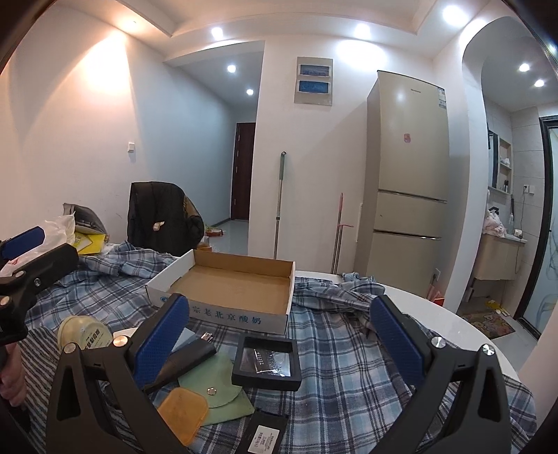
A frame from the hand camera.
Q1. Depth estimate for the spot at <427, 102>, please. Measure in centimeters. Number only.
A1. 95.3

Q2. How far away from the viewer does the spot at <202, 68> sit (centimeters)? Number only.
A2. 210.5

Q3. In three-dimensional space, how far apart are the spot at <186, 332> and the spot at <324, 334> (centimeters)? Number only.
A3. 20.2

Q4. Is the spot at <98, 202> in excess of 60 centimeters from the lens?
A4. Yes

